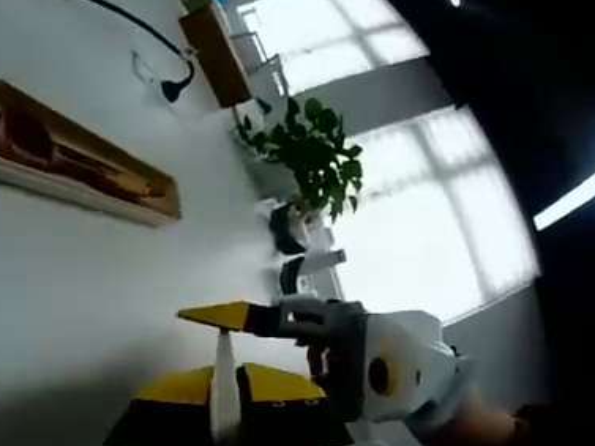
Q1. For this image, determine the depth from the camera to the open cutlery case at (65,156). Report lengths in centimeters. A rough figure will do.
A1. 18

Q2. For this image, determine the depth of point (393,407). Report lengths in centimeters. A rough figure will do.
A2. 18

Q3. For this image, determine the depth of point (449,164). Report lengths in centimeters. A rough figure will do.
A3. 261

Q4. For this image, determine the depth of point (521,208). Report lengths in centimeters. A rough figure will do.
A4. 237

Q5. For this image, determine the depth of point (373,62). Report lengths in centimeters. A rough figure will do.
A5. 300

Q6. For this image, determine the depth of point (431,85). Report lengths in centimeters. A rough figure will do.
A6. 281

